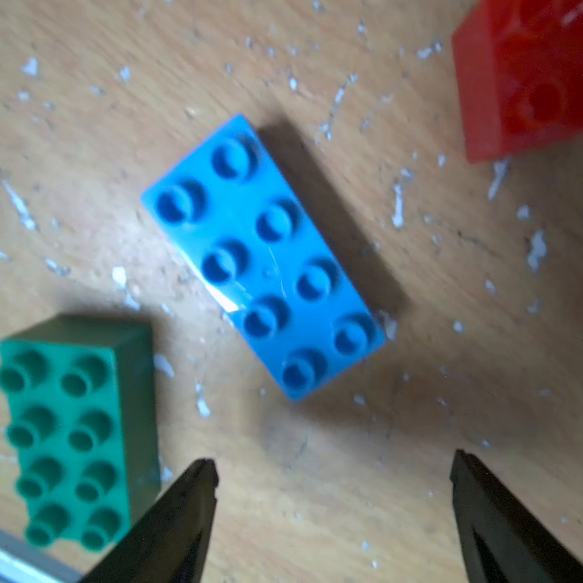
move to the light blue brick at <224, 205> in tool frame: 2.5 cm left, 6.9 cm up, 1.7 cm forward
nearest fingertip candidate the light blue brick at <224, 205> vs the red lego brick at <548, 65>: the light blue brick
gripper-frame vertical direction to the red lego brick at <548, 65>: up
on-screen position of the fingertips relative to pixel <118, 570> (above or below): above
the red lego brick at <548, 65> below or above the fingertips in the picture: above
